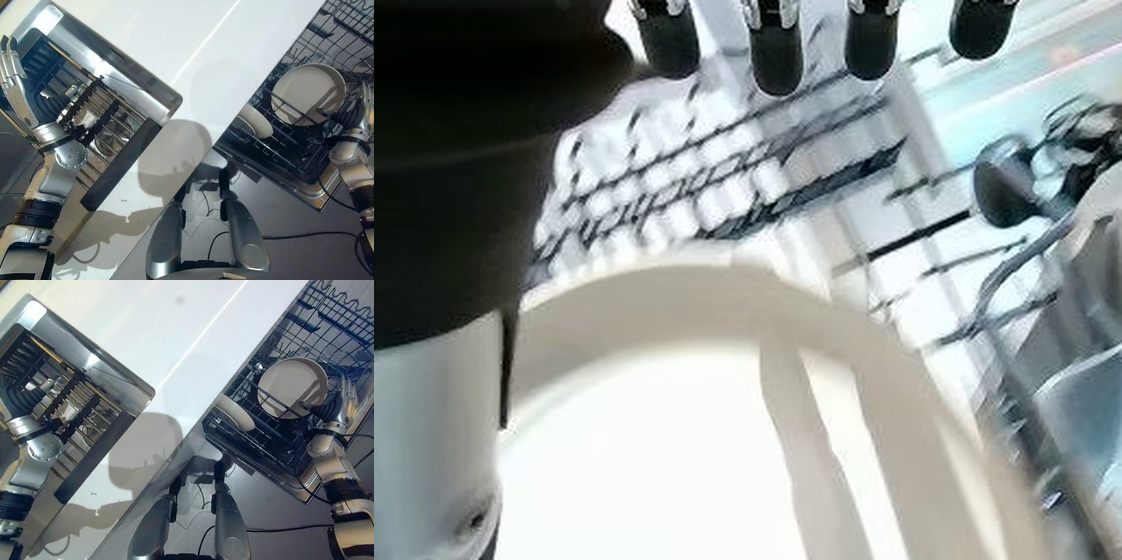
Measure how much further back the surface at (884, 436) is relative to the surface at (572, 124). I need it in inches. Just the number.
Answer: 3.3
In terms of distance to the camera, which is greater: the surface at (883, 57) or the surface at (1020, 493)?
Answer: surface at (883, 57)
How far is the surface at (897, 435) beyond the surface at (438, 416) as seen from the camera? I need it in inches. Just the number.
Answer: 3.0
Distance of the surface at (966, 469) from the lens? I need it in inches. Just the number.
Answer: 5.5
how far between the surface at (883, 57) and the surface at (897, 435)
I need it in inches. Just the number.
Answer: 3.5
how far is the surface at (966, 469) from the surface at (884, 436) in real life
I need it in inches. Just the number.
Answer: 0.7
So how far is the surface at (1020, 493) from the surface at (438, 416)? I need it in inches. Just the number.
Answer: 4.4
